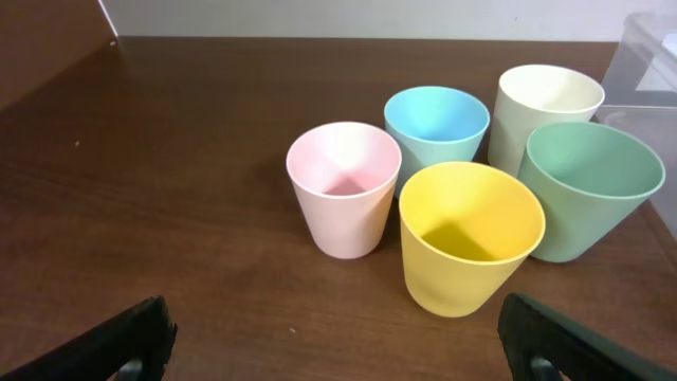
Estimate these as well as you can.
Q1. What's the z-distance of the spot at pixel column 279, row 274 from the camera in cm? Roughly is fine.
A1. 26cm

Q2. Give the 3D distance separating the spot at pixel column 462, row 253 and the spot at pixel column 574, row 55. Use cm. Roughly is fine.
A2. 42cm

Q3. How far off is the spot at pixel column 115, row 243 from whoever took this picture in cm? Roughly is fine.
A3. 29cm

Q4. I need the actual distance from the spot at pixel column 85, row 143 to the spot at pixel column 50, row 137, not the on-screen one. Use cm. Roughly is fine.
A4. 6cm

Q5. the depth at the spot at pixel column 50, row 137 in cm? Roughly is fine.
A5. 42cm

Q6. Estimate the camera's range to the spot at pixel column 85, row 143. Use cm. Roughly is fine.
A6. 41cm

